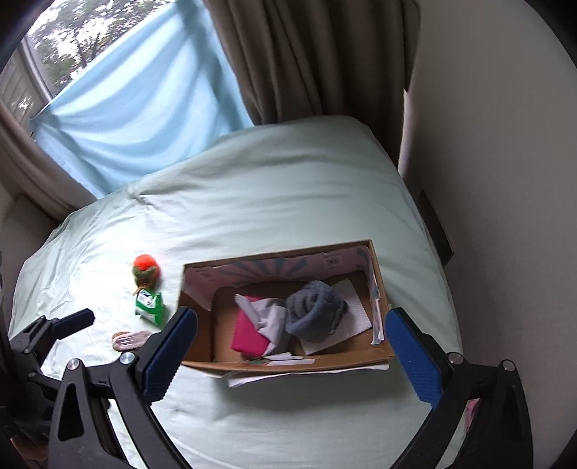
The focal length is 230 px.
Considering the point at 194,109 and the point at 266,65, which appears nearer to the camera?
the point at 266,65

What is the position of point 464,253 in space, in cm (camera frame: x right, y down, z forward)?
(46.3, 4.4, 45.7)

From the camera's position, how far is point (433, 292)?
31.8 centimetres

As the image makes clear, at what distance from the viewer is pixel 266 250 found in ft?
1.485

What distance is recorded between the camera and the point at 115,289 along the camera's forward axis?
505 mm

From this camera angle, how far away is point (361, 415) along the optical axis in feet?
0.821

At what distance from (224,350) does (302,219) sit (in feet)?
0.996

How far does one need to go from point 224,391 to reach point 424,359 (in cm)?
38.5

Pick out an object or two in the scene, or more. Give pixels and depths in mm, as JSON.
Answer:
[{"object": "green tissue packet", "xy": [150, 305], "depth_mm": 411}, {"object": "bed", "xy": [269, 186], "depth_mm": 542}, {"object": "open cardboard box", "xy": [198, 346], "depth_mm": 329}, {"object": "folded pink cloth", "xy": [248, 336], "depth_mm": 324}, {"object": "pink striped sock", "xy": [130, 339], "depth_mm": 383}, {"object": "white cloth", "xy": [267, 314], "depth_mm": 336}]

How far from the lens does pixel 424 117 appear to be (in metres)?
0.512

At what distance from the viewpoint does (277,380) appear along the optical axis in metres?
0.316

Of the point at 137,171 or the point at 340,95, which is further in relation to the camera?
the point at 137,171

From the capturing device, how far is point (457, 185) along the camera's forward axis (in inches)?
17.78

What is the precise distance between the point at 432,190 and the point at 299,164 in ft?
1.389

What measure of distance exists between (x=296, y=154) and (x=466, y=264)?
54.1cm

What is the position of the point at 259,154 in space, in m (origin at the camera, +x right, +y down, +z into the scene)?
(-0.080, -0.221, 0.588)

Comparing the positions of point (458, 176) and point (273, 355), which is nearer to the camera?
point (273, 355)

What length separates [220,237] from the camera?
0.500m
